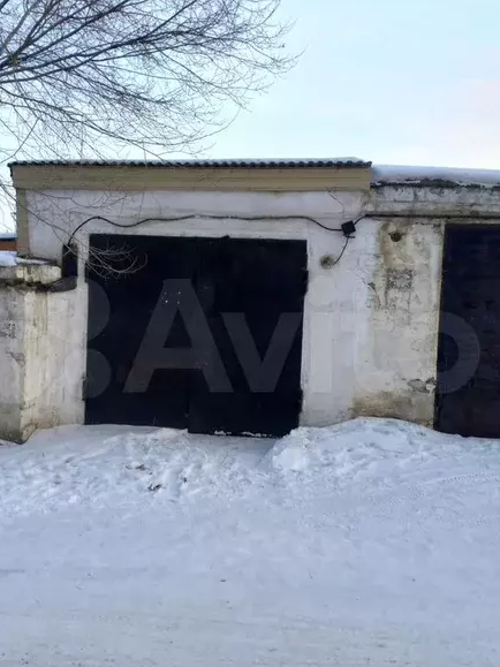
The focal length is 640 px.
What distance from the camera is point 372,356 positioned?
6.98 m

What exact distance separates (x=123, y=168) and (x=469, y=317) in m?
4.07

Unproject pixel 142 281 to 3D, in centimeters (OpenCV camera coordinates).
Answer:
(-122, -58, 713)

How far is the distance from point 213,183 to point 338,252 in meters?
1.55

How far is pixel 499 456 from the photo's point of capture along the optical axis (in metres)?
6.26

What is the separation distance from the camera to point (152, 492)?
5220 mm

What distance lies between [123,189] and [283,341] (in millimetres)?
2439

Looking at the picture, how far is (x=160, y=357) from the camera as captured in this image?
7136 millimetres

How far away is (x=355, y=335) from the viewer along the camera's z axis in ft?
22.9

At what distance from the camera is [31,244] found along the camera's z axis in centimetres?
713

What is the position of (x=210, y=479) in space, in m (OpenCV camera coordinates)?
(-0.35, 1.28, 5.54)

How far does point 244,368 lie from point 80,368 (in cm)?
188

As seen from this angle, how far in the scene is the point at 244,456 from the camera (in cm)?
630

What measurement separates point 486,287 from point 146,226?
148 inches

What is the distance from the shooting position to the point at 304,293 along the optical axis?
277 inches

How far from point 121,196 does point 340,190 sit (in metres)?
2.39

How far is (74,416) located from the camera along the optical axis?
718 centimetres

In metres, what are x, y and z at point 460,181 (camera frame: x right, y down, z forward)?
(2.20, -1.59, 6.77)
